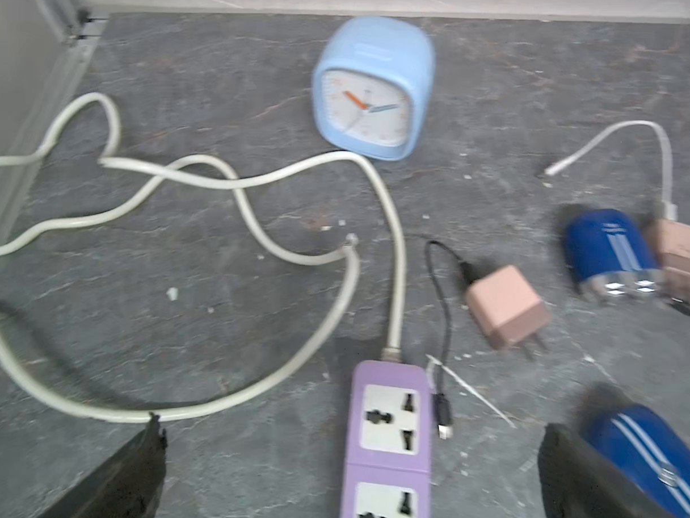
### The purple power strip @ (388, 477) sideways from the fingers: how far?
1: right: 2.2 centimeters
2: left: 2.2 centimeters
1

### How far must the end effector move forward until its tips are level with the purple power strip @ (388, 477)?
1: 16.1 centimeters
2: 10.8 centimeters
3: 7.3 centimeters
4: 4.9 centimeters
3

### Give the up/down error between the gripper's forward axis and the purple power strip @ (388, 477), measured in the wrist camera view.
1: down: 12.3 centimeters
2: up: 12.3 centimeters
1

